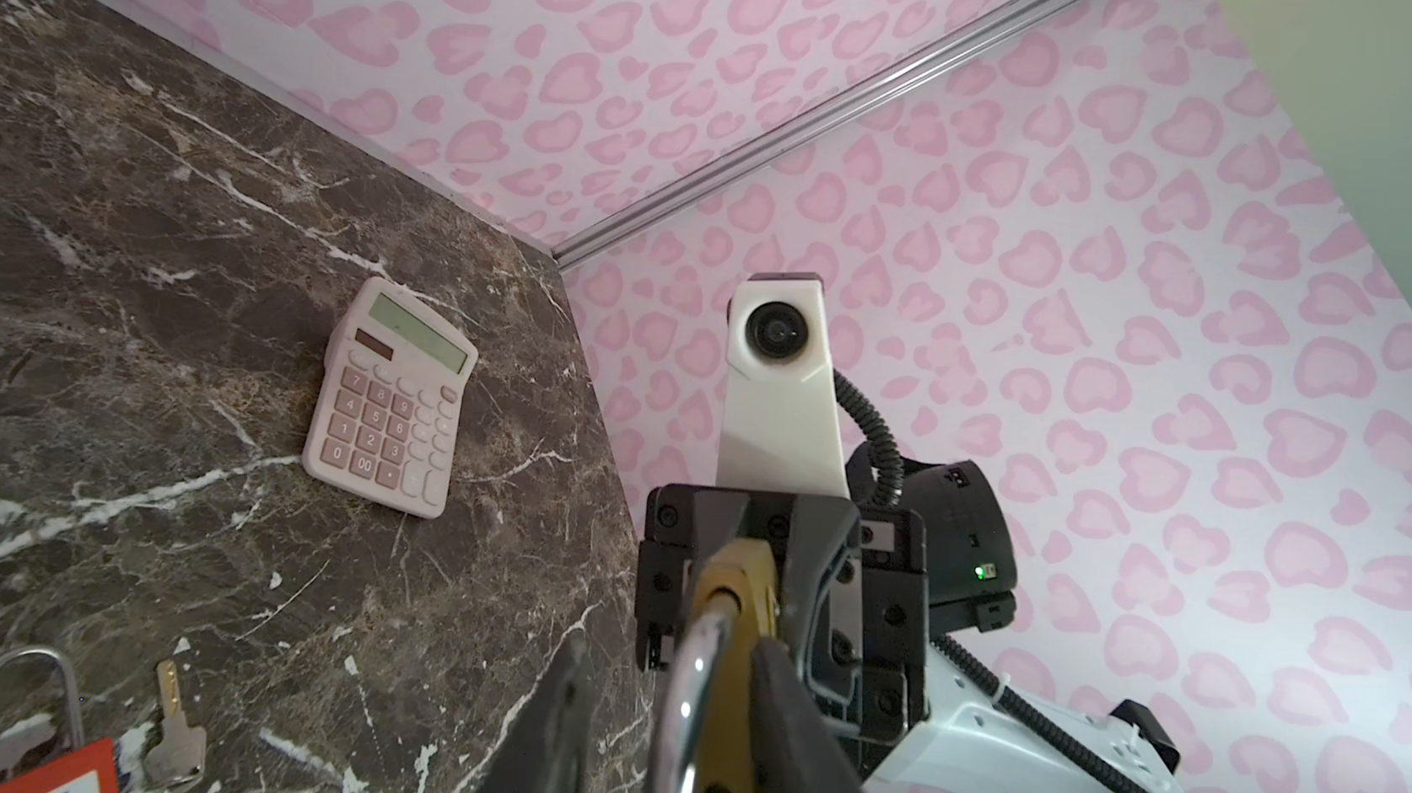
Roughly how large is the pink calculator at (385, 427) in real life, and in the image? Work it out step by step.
Actual size ≈ 14.8 cm
Edges: (369, 498), (416, 298)
Size in pixels = √((416 - 369)² + (498 - 298)²) = 205 px
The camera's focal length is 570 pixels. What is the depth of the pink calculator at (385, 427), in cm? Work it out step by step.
Distance = focal length × actual size / size in pixels = 570 × 14.8 / 205 = 41.2 cm
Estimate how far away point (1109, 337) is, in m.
0.710
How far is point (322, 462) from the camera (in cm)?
36.3
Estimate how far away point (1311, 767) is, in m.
0.610
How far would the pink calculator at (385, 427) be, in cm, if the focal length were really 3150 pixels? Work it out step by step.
Distance = focal length × actual size / size in pixels = 3150 × 14.8 / 205 = 227.4 cm
